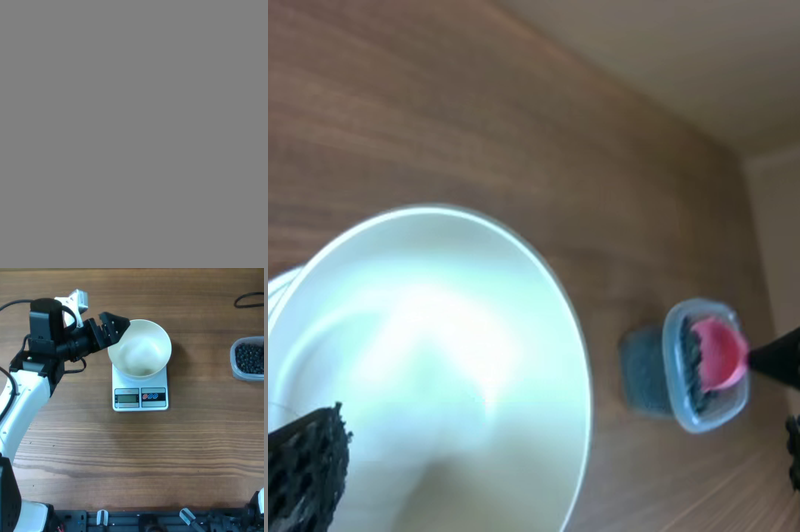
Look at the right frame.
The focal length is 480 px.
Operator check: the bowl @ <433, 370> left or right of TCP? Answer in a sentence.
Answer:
Horizontally, the bowl @ <433, 370> is offset from the gripper to the left.
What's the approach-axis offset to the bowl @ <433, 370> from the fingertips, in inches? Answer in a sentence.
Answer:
The forward distance from the fingertips along the gripper's pointing direction to the bowl @ <433, 370> is 6 in.
